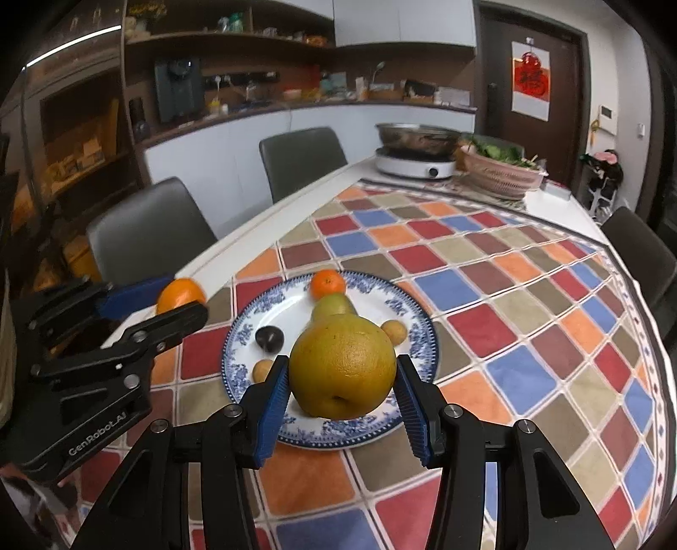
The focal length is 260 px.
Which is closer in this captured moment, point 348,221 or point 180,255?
point 348,221

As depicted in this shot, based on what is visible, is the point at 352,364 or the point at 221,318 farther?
the point at 221,318

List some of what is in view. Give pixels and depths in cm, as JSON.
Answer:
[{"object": "yellow-green grapefruit", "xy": [343, 372], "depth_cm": 9.5}, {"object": "orange", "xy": [180, 294], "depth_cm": 13.4}, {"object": "dark plum", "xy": [269, 337], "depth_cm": 24.5}]

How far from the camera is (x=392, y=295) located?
0.30 meters

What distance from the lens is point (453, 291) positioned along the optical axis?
1.035 feet

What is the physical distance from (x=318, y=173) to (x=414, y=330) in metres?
0.77

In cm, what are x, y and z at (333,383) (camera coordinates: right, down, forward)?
(-0.4, 3.5, 9.5)

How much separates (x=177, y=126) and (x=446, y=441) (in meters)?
1.47

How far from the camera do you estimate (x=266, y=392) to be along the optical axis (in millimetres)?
85

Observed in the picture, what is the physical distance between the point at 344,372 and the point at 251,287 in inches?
11.03

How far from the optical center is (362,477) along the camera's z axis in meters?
0.16

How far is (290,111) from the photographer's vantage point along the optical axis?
109.0 cm

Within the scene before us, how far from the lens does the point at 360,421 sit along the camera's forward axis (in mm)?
191

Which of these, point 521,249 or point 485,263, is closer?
point 485,263

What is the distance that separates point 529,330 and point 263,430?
311 mm

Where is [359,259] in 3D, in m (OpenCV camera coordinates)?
(0.024, -0.047, 0.380)

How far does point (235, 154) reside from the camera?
0.91 m

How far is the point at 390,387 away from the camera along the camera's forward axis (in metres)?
0.11
